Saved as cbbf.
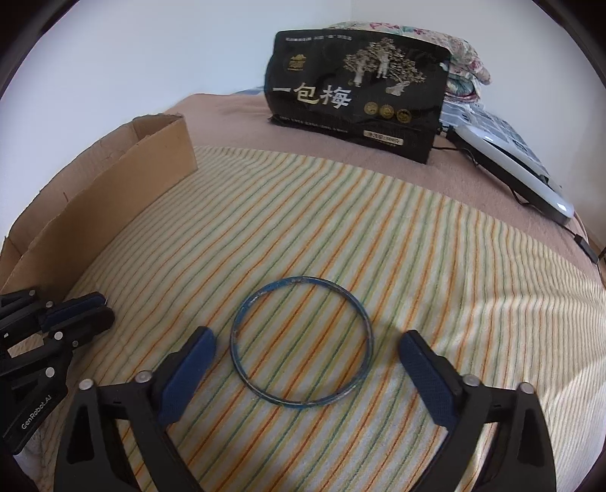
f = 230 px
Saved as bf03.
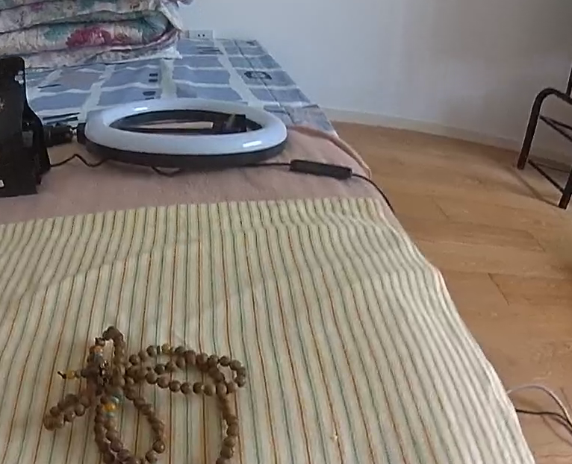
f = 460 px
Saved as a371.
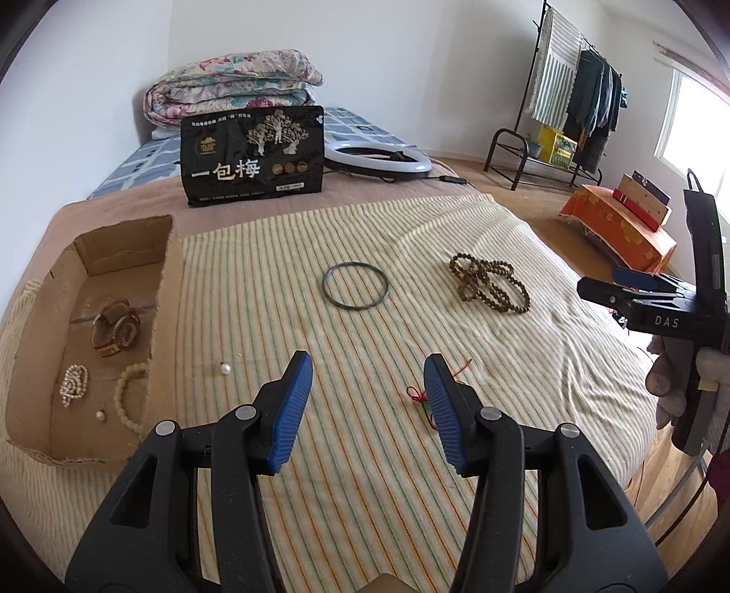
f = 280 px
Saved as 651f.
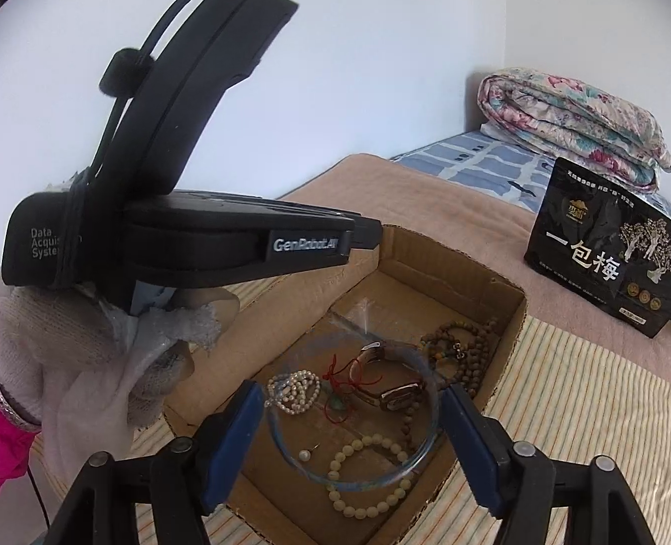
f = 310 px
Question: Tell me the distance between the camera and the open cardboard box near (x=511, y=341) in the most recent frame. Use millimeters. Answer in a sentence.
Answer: The camera depth at the open cardboard box near (x=511, y=341) in the most recent frame is 193mm.

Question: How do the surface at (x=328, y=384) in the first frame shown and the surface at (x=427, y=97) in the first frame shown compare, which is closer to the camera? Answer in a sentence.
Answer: Depth-wise, of the surface at (x=328, y=384) in the first frame shown and the surface at (x=427, y=97) in the first frame shown, the nearer is the surface at (x=328, y=384) in the first frame shown.

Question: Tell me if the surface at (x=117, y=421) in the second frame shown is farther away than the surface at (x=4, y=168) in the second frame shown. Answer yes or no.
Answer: no

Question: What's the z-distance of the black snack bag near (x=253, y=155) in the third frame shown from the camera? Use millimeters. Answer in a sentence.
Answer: The distance from the camera to the black snack bag near (x=253, y=155) in the third frame shown is 381mm.

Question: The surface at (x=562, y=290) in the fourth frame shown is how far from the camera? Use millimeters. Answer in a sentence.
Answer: The image puts the surface at (x=562, y=290) in the fourth frame shown at a depth of 311mm.

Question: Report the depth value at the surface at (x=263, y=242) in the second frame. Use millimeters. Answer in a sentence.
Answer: Relative to the camera, the surface at (x=263, y=242) in the second frame sits at a depth of 375mm.

